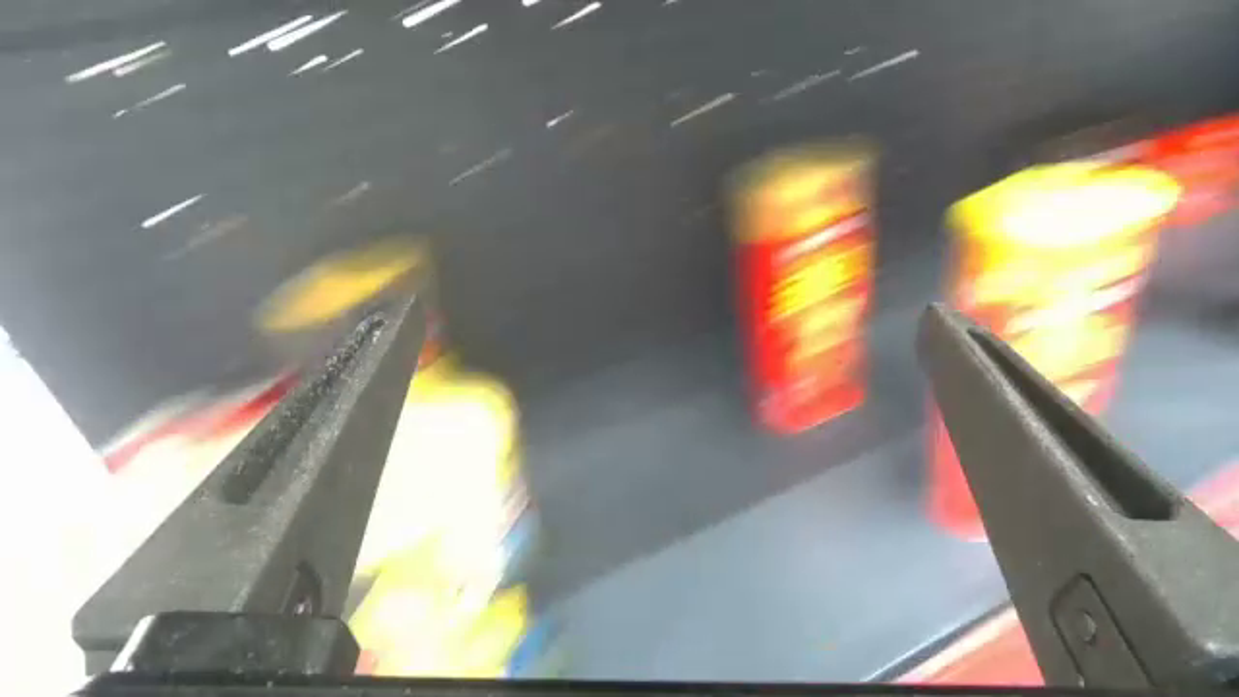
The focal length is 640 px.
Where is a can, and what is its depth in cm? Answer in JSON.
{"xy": [802, 192], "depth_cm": 43.4}
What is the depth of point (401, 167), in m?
0.432
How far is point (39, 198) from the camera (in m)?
0.365
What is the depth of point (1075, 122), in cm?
65.4
